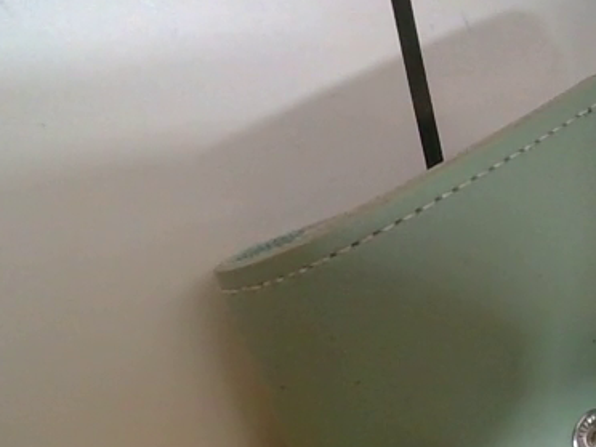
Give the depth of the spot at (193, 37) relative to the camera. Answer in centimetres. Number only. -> 8.9
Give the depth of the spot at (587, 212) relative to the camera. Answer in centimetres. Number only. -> 9.2
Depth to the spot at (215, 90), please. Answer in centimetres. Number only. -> 9.0
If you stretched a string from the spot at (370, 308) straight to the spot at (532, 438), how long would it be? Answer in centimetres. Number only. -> 3.5
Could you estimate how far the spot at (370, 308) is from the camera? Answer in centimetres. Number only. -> 8.0
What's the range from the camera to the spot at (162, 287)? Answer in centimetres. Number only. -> 8.7
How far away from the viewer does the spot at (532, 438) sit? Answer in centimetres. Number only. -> 9.1
